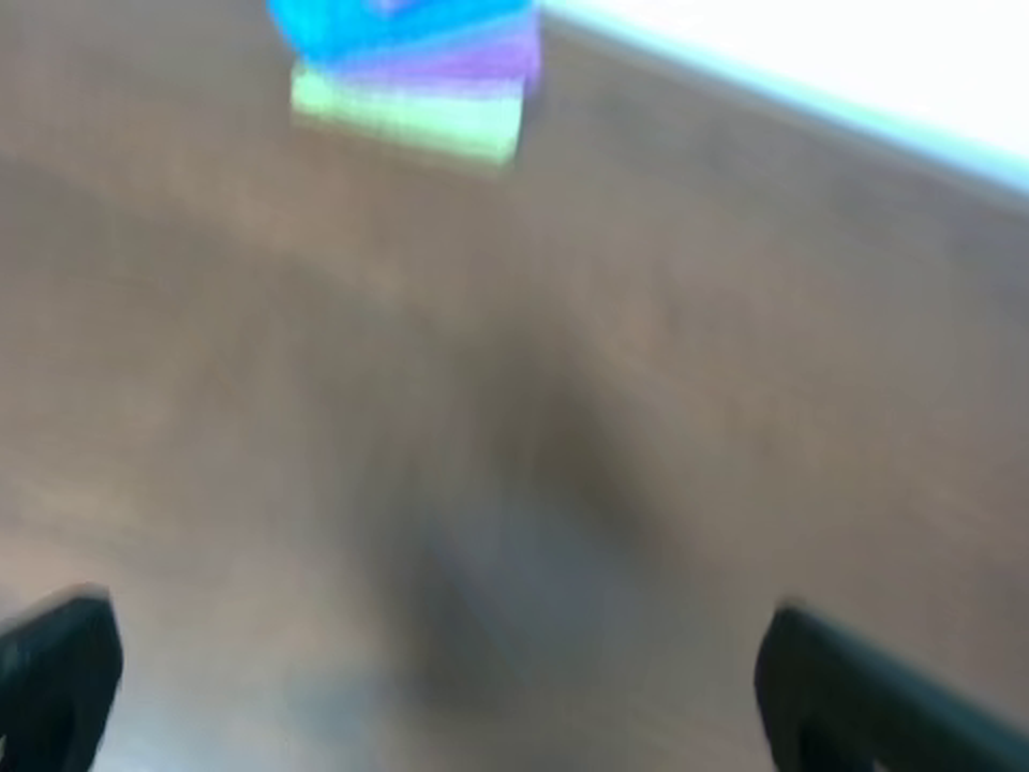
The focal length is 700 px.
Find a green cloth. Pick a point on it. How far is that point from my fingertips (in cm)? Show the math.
Where the fingertips would meet: pixel (427, 633), depth ≈ 9.5 cm
Green cloth: pixel (451, 125), depth ≈ 47.0 cm
Forward = object depth − fingertip depth = 47.0 − 9.5 = 37.5 cm
Right of the fingertips ≈ 1.2 cm
Down from the fingertips ≈ -21.1 cm
Total distance = √(forward² + right² + down²) = √(37.5² + 1.2² + (-21.1)²) = 43.0 cm
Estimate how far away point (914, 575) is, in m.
0.378
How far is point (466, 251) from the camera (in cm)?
44.3
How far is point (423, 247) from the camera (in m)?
0.440
